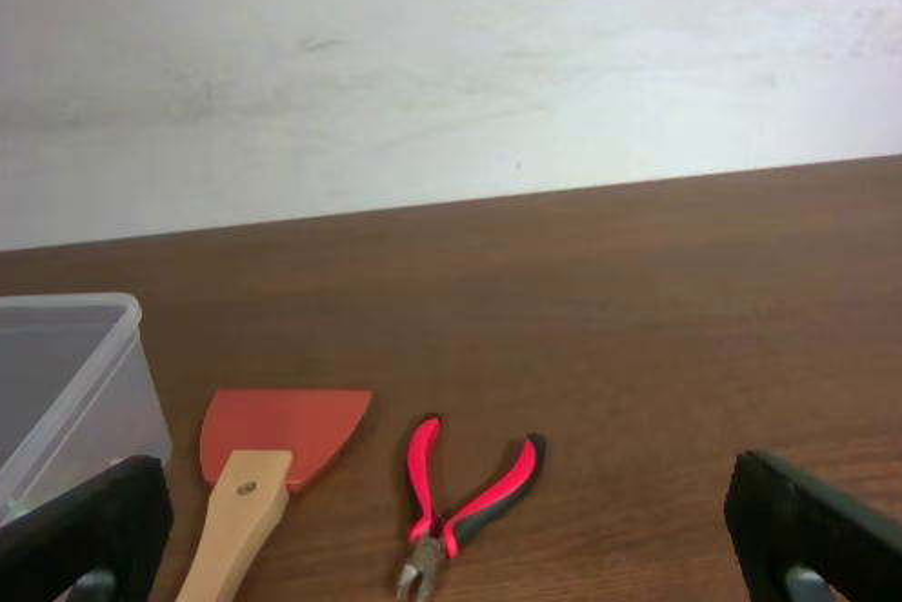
The lateral shift required before the jaws line up with the wooden handle located at 251,493 is ten centimetres to the left.
Aligning the fingers with the wooden handle located at 251,493, as seen in the wrist camera, takes a vertical move of sixteen centimetres down.
Measured sideways from the fingers, the position of the container located at 11,393 is twenty-five centimetres to the left.
